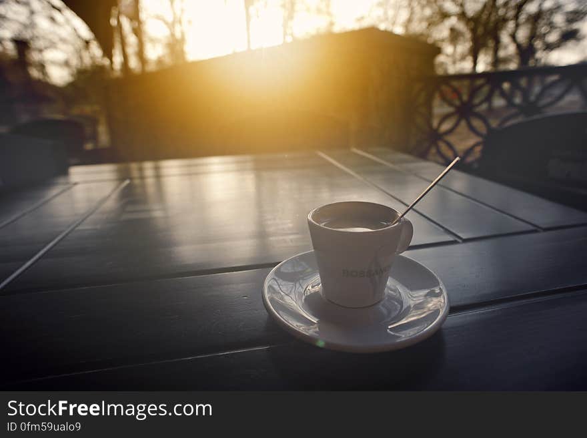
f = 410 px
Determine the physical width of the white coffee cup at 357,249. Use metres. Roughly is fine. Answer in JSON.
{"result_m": 0.07}

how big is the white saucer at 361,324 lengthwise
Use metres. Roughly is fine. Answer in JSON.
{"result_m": 0.12}

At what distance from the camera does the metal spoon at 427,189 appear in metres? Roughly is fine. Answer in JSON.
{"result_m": 0.26}

